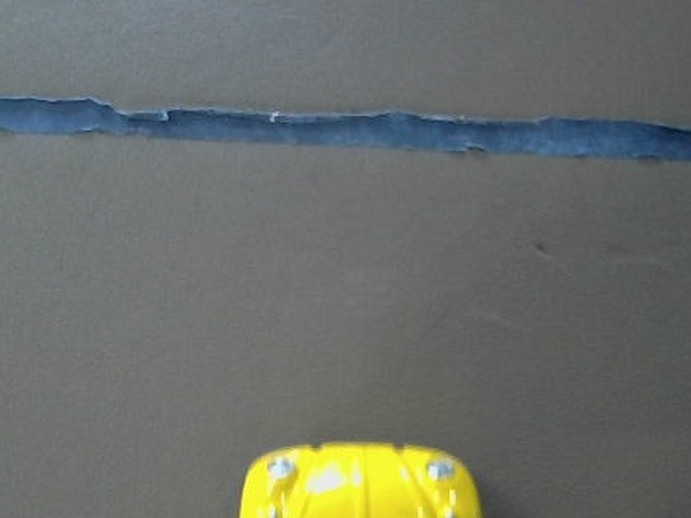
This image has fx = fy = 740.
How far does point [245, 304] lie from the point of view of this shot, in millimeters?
The depth is 171 mm.

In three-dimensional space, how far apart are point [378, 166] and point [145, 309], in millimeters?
My estimate is 65 mm.

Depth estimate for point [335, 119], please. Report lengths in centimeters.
Approximately 18.2 cm.

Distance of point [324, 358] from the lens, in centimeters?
Somewhere near 16.8 cm.

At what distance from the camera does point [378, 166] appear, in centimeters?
Close to 17.9 cm.

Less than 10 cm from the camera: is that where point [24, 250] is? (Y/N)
N

